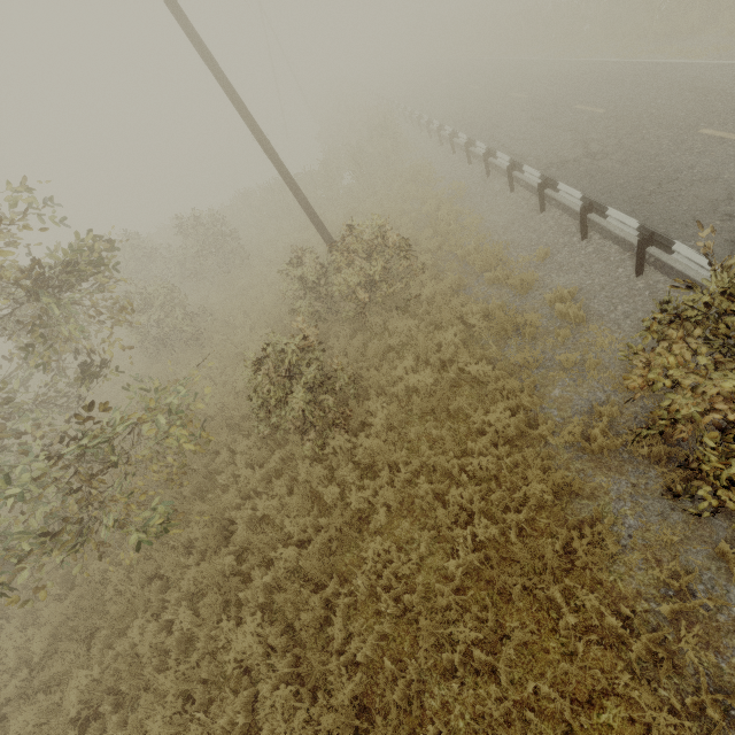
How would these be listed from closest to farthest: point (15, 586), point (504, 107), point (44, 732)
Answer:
point (44, 732), point (15, 586), point (504, 107)

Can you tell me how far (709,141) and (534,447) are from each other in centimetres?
947

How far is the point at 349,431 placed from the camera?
25.3ft

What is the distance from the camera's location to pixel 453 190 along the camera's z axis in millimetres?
14062

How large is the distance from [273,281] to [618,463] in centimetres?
1306

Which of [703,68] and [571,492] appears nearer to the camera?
[571,492]

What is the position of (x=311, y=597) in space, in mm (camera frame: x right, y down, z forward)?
(-846, 3497, 5582)

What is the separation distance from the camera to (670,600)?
420 cm

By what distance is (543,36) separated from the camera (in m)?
24.9

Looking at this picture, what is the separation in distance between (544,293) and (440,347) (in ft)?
8.53

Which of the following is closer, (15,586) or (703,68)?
(15,586)

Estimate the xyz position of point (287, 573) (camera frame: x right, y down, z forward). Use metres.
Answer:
(-1.36, 3.51, 6.25)

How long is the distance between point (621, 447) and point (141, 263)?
2020 centimetres

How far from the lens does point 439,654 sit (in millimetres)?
4820

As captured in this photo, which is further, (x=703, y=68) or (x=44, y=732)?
(x=703, y=68)

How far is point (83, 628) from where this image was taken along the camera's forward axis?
718 cm

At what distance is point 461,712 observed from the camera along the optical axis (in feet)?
14.3

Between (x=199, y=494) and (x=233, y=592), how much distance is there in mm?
3080

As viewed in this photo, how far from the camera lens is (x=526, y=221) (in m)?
10.6

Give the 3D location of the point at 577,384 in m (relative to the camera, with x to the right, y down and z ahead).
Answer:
(3.67, 0.29, 6.44)

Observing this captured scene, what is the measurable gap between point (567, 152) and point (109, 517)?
15360mm

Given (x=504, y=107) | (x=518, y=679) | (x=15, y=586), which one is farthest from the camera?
(x=504, y=107)
